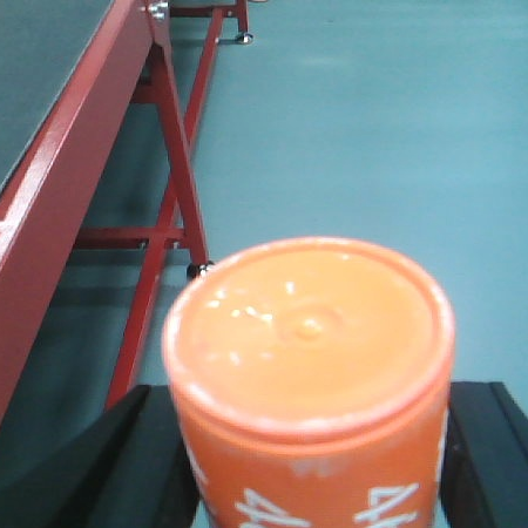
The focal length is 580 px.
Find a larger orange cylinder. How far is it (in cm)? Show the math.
Position in the image: (310, 376)
Opposite edges: (173, 400), (448, 400)
Apparent size = 448 - 173 = 275 px
Physical size ≈ 4.7 cm
Distance from the camera = focal length × physical size / apparent size = 580 × 4.7 / 275 = 9.9 cm
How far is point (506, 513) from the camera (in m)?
0.09
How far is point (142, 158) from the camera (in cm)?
185.0
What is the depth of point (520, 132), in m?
1.99
